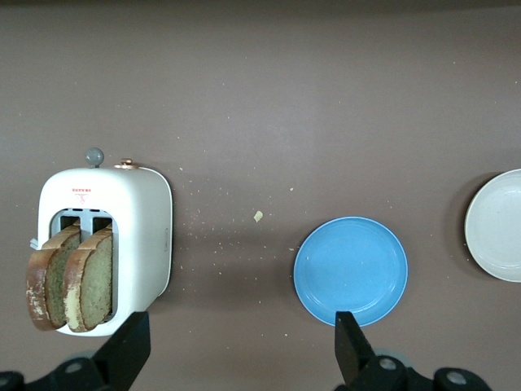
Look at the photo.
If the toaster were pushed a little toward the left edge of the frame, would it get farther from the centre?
Yes
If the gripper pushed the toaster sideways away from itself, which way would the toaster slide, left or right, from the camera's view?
Left
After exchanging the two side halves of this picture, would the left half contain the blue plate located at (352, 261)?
Yes
